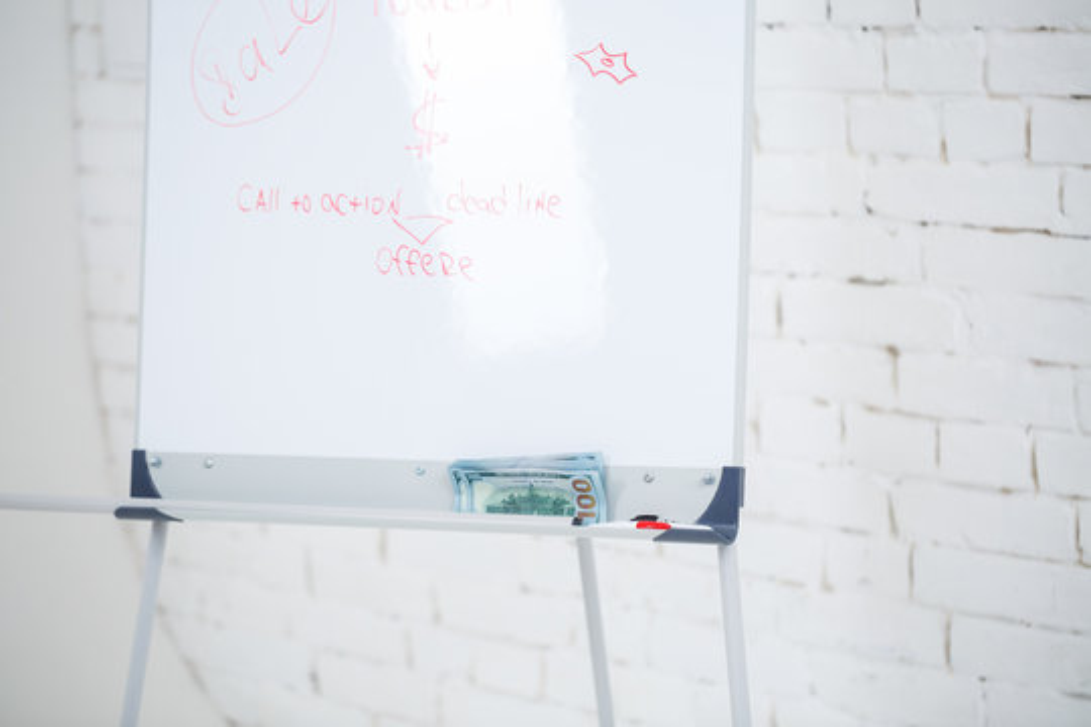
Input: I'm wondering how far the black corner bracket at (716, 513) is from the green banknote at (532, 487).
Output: 20 cm.
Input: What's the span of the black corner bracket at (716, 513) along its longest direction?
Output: 10 cm.
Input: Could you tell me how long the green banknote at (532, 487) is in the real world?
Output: 16 cm.
